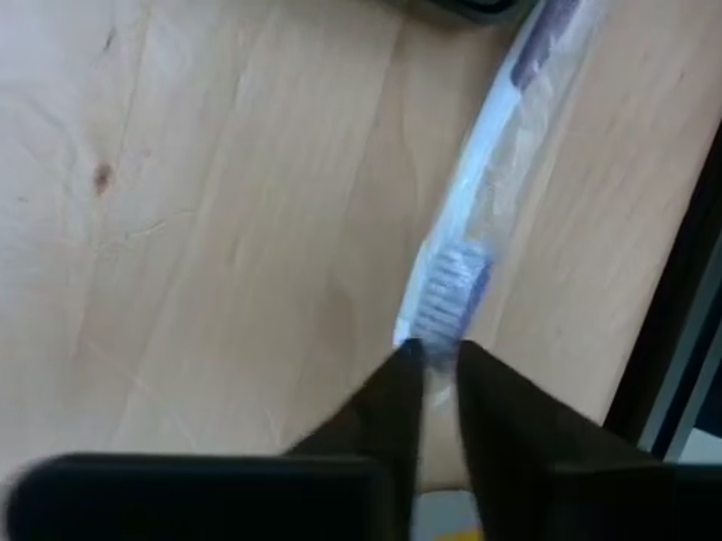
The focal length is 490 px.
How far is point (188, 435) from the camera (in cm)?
11.5
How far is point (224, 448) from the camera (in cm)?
11.9
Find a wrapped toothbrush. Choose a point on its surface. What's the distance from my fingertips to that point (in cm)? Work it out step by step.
Where the fingertips would meet: at (436, 360), depth ≈ 11.0 cm
Wrapped toothbrush: at (465, 271), depth ≈ 11.6 cm
Ahead = object depth - fingertip depth = 11.6 - 11.0 = 0.6 cm
Right of the fingertips ≈ 0.8 cm
Down from the fingertips ≈ -2.0 cm
Straight-line distance = √(ahead² + right² + down²) = √(0.6² + 0.8² + (-2.0)²) = 2.2 cm
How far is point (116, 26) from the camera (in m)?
0.093
